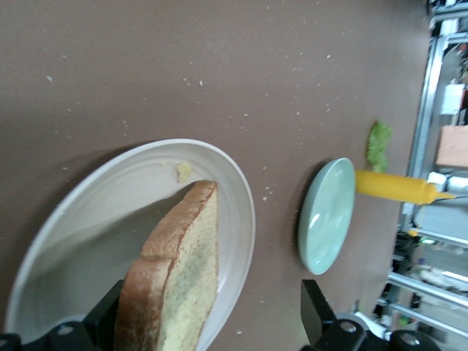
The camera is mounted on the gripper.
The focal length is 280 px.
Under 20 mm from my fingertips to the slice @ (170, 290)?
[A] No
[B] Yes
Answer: A
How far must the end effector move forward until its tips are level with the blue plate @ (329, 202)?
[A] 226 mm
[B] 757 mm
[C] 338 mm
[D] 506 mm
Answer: C
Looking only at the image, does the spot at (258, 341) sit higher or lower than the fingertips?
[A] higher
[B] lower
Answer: B
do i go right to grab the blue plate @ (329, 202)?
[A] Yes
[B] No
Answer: A
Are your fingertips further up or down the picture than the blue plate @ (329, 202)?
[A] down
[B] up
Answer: A
